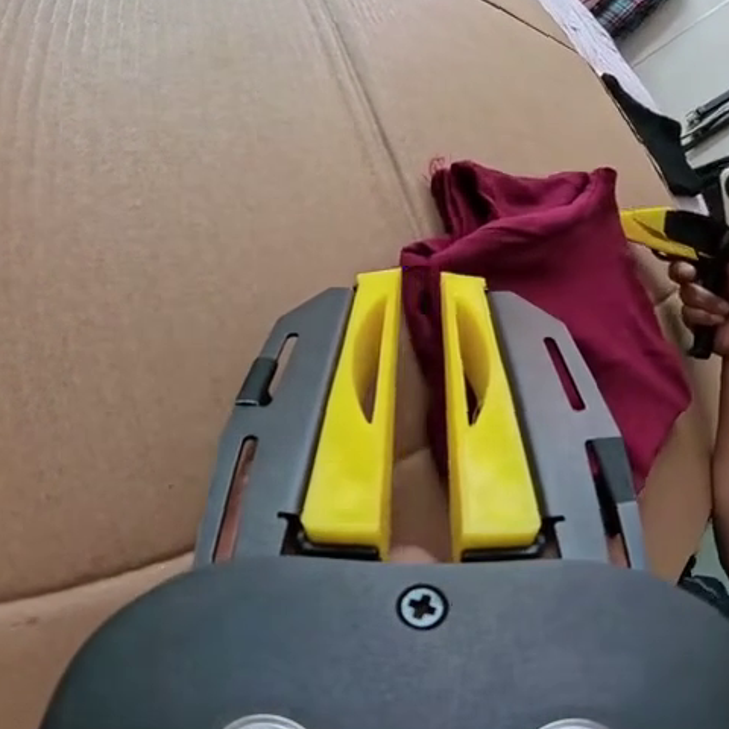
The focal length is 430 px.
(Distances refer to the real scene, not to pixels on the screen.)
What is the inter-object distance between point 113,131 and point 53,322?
0.109 metres

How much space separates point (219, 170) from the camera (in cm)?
21.8

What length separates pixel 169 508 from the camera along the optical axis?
0.170 meters

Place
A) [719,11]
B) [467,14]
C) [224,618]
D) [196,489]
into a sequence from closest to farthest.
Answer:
[224,618] → [196,489] → [467,14] → [719,11]

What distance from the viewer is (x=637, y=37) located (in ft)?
5.652

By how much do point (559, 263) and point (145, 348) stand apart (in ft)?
0.977

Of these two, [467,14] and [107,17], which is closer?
[107,17]

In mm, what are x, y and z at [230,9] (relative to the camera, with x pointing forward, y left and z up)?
(249, 114, 265)

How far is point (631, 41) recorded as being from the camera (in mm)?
1764

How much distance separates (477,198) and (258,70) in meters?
0.187

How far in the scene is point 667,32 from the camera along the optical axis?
62.10 inches

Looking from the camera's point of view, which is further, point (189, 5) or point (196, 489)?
point (189, 5)

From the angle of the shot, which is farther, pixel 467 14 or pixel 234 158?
pixel 467 14

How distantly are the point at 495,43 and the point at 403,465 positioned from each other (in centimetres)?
60.2

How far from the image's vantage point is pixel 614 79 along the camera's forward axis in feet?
2.868

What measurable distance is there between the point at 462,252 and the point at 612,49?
178.6 centimetres

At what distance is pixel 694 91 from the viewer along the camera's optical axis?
161.4 cm

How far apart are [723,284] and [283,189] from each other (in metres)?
0.450

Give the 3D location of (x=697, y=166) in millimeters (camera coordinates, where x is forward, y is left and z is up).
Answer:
(1740, -1860, 1027)

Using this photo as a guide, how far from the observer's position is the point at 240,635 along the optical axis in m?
0.053

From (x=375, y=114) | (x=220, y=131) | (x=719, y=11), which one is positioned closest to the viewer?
(x=220, y=131)

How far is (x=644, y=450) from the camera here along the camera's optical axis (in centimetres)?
33.3

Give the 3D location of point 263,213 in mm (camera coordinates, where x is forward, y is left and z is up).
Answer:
(228, 58, 83)
